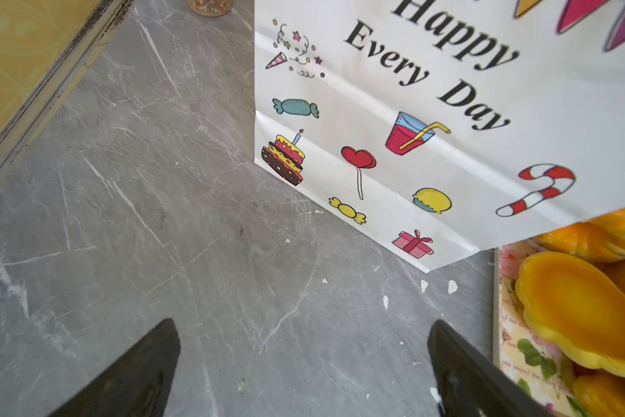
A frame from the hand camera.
Operator: Would the hand remain short of the paper bag seen at 365,87 following a 20 cm forward move along its axis? True or false?
Robot: false
Operator: Please report the up or down distance, in the wrist camera image, between the gripper's pointing line and the paper bag seen at 365,87. In cm, please.
Robot: up: 7.1 cm
Operator: What side-to-side motion aligns the claw with the bread seen at 582,312 (cm)?
Robot: right: 23.9 cm
Operator: Robot, how far forward along the tool axis is the bread seen at 582,312 from your fingertips (cm)?
Robot: around 8.5 cm
Operator: What lateral correction lines the TCP up with the paper bag seen at 365,87 (cm)?
Robot: right: 3.9 cm
